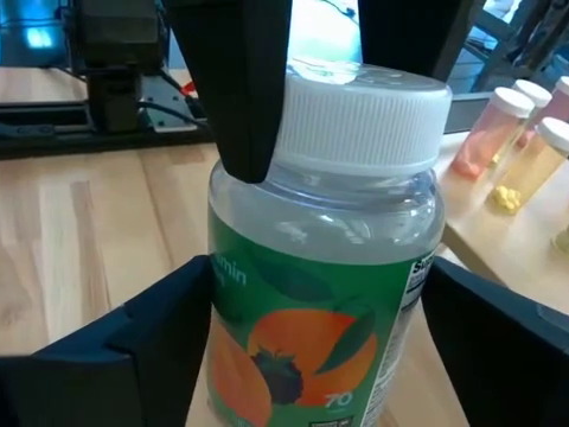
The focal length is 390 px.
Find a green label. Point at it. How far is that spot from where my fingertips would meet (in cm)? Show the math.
Where the fingertips would meet: at (327, 275), depth ≈ 10.9 cm
Green label: at (312, 316), depth ≈ 8.2 cm
Forward = object depth - fingertip depth = 8.2 - 10.9 = -2.7 cm
Right of the fingertips ≈ -0.6 cm
Down from the fingertips ≈ 0.4 cm
Distance = √(forward² + right² + down²) = √((-2.7)² + (-0.6)² + 0.4²) = 2.8 cm
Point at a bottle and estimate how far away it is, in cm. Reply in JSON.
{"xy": [325, 233], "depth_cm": 7.6}
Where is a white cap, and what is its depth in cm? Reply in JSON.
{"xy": [365, 112], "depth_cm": 6.9}
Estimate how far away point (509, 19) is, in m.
2.769
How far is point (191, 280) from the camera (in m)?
0.086
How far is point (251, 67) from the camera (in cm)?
6.2
